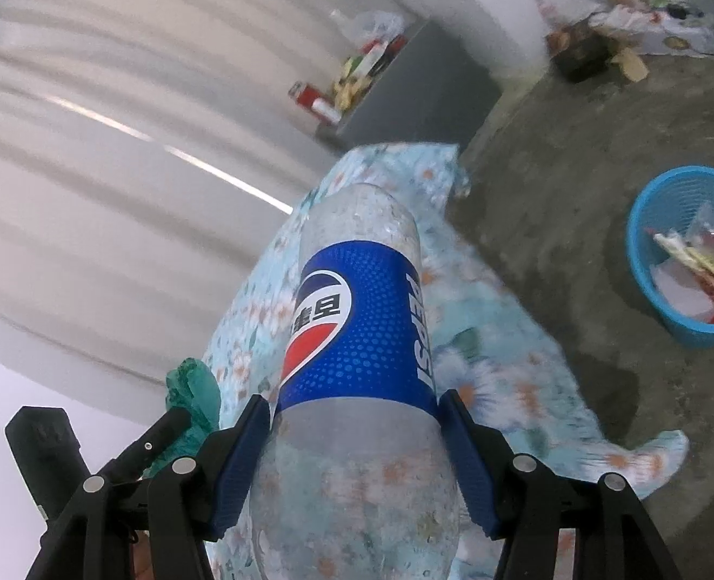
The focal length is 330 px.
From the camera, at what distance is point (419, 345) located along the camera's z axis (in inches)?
4.37

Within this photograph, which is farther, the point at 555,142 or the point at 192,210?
the point at 192,210

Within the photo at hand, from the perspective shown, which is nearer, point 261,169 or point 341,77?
point 341,77

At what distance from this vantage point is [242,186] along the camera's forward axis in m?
1.142

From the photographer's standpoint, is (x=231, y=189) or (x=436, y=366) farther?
(x=231, y=189)

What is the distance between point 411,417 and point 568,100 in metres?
1.135

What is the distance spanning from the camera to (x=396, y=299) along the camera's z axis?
11.8 cm

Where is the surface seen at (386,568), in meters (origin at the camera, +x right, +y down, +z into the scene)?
(0.008, 0.066, 0.059)

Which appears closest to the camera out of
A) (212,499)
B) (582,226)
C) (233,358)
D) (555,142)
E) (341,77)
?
(212,499)

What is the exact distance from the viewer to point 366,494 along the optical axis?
0.235ft

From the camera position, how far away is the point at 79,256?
1.056 meters

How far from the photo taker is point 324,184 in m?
0.558

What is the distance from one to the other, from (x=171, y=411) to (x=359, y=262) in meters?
0.180

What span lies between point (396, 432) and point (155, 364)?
5.587 feet

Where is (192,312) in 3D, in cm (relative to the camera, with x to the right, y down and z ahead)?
(-74.8, 9.1, 138.1)

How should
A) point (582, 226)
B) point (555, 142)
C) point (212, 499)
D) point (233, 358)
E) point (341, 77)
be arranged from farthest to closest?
point (341, 77)
point (555, 142)
point (582, 226)
point (233, 358)
point (212, 499)

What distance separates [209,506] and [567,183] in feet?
3.005

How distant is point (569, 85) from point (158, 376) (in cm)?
214.2

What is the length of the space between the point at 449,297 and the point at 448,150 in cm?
45.3

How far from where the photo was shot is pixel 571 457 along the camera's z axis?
0.153 metres

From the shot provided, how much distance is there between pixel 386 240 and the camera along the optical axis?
14.4 cm

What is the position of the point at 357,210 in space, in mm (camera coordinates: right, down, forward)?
(0, -39, 161)

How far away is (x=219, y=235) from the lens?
126.0cm
